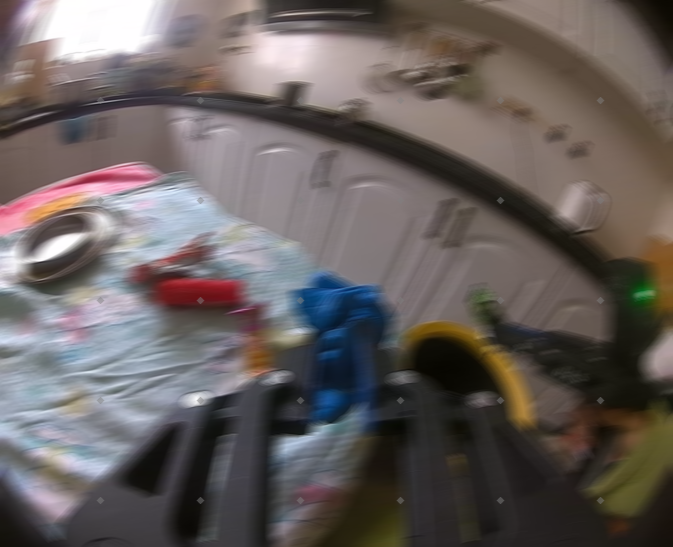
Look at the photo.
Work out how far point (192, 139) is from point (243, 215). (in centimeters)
That's roughly 54.7 cm.

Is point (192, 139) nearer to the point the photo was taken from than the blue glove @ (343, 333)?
no

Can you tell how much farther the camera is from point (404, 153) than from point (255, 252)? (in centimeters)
Roughly 30.9 cm farther from the camera.

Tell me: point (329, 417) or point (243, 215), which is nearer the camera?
Point (329, 417).

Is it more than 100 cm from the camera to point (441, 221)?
no

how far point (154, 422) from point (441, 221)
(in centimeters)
It comes to 76.0 cm.

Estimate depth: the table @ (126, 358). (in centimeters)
Depth: 16.5 cm.

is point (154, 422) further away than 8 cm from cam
yes

